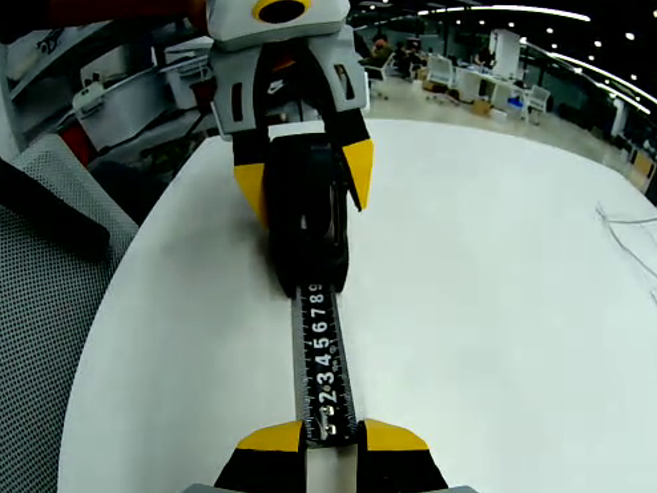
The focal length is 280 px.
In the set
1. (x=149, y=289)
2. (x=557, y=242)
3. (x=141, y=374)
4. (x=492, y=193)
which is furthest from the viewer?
(x=492, y=193)

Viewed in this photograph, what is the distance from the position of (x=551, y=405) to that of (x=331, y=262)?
16.4cm

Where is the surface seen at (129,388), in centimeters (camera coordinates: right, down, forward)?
(-12.7, 8.4, 12.8)

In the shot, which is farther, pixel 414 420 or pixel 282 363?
pixel 282 363

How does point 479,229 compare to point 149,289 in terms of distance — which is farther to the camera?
point 479,229

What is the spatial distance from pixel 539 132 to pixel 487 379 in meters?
4.43

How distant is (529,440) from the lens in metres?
0.09

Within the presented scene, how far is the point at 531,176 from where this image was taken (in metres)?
0.33

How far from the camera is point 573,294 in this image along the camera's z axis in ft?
0.55

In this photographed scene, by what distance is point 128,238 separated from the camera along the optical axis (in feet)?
0.82

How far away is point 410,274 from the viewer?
0.19m

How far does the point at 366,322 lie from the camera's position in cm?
16.0

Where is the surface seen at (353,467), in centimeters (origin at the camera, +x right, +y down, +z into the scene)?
(1.1, 10.0, 9.9)

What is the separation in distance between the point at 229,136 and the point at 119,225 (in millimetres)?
179

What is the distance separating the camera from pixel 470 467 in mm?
91

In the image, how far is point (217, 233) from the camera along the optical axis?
0.790 feet

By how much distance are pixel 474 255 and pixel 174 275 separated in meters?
0.24

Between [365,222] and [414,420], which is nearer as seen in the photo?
[414,420]

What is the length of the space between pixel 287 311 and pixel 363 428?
95mm

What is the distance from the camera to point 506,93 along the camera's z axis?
10.164 feet

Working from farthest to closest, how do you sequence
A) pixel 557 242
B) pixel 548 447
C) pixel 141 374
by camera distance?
pixel 557 242, pixel 141 374, pixel 548 447

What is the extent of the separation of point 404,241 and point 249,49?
0.18 metres

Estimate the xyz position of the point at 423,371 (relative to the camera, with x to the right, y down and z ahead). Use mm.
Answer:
(51, 66, 134)
